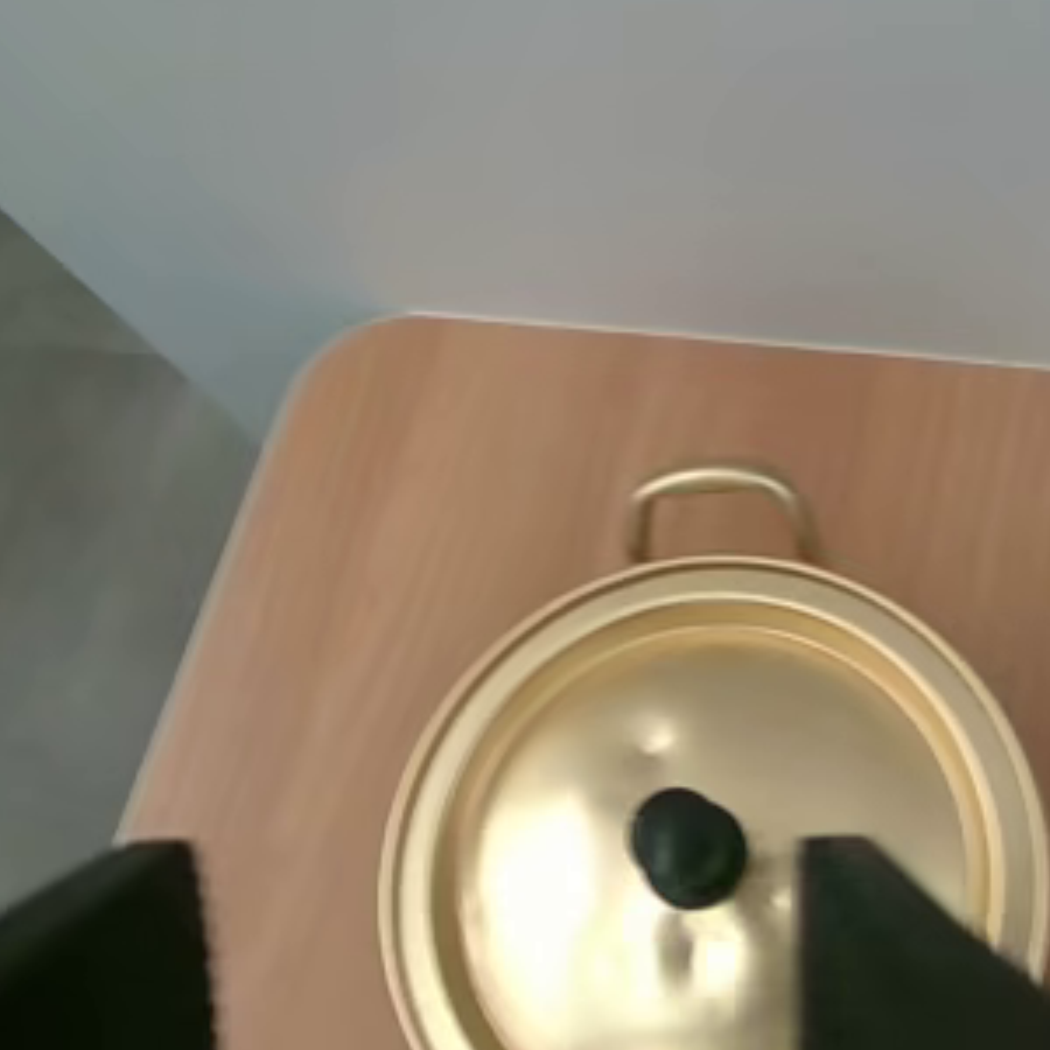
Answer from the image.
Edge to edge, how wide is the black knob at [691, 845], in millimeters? Probably around 28 mm.
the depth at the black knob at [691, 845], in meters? 0.323 m or so.
